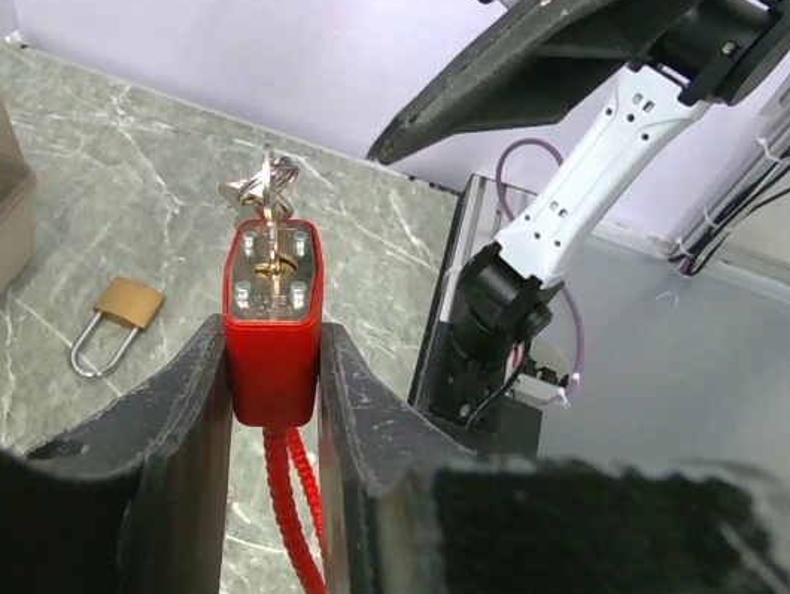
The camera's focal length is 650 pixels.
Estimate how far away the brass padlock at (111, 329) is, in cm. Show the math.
Real size: about 10.8 cm
Edges: (84, 375), (140, 284)
Size in the image = sqrt((140 - 84)^2 + (375 - 284)^2) = 107 px
Distance from the camera = focal length * real size / size in the image = 650 * 10.8 / 107 = 65.6 cm
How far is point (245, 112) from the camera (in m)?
0.940
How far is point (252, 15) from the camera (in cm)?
83.3
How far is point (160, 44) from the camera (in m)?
0.905
